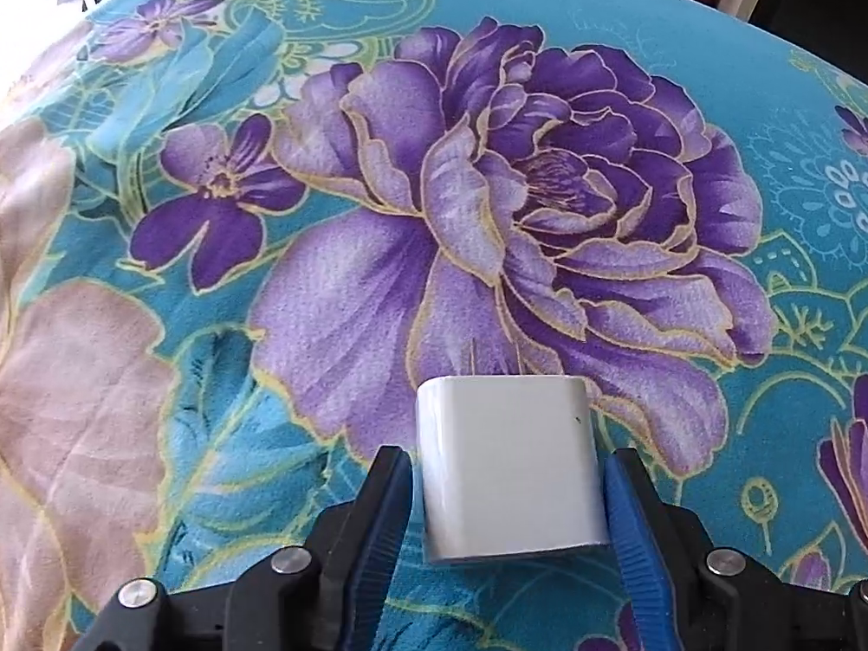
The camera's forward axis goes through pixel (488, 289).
From the gripper camera's point of view, where exactly is the white charger? Please answer with x, y, z in cm using the axes x right, y down, z forward.
(0.1, 3.1, 11.3)
